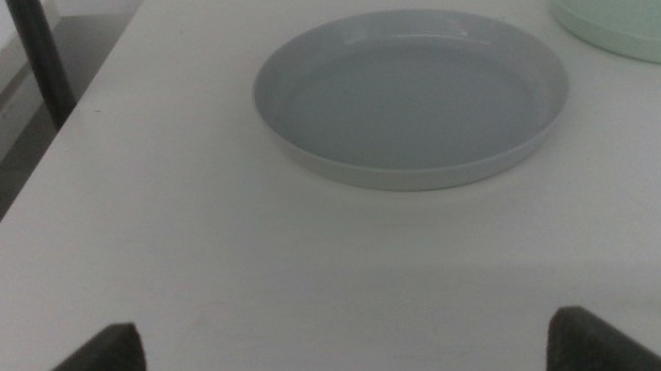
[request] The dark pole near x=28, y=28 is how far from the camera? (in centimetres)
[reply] ~40.7 cm
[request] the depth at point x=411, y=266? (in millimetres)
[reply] ~303 mm
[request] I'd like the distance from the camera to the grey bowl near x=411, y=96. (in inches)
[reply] ~16.3 in
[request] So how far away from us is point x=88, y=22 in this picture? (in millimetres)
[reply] ~646 mm
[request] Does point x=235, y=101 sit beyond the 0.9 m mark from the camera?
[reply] No
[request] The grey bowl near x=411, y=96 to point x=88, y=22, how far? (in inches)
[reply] ~15.1 in
